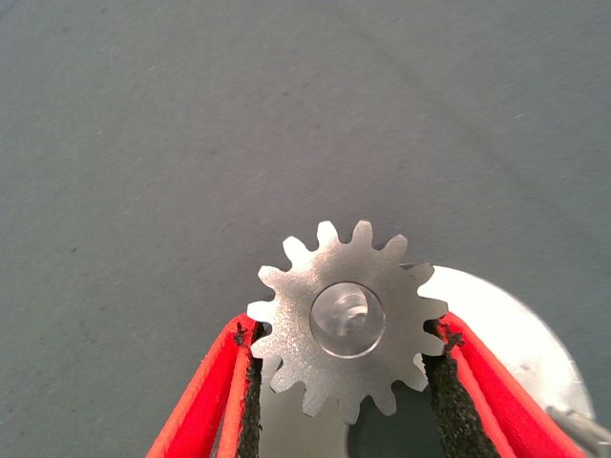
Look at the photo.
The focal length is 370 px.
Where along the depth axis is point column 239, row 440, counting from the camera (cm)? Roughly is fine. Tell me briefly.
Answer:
Looking through the camera, point column 239, row 440 is about 6 cm away.
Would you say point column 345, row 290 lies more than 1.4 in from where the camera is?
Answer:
yes
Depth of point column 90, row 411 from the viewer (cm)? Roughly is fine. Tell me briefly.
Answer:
Relative to the camera, point column 90, row 411 sits at a depth of 15 cm.
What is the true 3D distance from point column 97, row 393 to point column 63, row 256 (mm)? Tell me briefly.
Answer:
The distance from point column 97, row 393 to point column 63, row 256 is 59 mm.
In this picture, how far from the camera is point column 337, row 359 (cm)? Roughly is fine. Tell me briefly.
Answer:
The z-distance from the camera to point column 337, row 359 is 7 cm.
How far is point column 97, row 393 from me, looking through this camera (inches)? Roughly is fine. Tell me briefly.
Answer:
Looking through the camera, point column 97, row 393 is about 6 in away.
